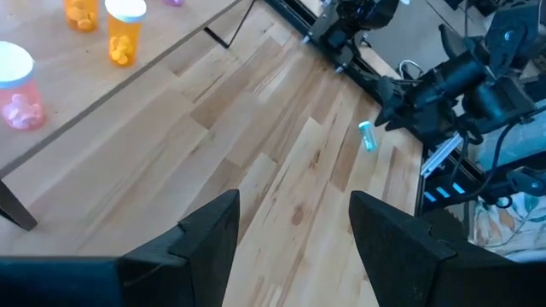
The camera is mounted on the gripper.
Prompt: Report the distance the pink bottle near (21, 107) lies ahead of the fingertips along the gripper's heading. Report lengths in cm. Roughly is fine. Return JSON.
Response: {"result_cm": 7}

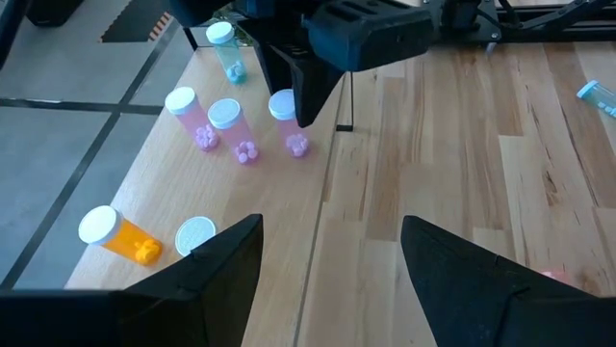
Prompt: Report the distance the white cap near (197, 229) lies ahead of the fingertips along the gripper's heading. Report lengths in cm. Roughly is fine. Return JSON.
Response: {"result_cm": 7}

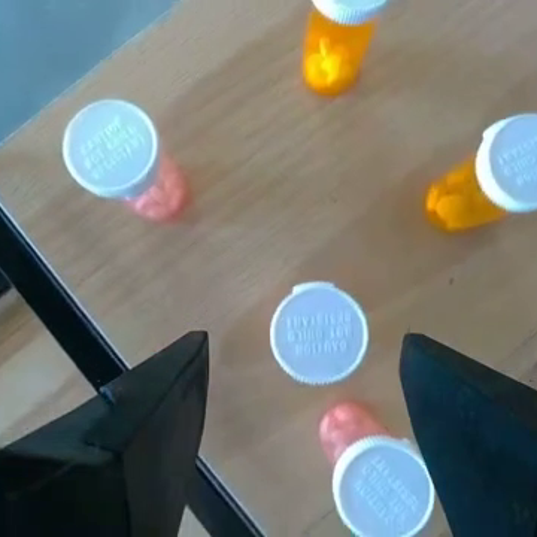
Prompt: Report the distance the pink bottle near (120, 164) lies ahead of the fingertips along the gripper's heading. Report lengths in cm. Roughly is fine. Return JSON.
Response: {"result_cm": 4}

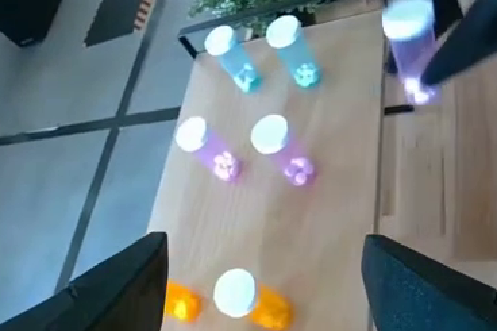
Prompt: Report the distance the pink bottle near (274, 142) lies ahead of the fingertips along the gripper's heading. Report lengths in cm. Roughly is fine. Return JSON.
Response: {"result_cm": 18}

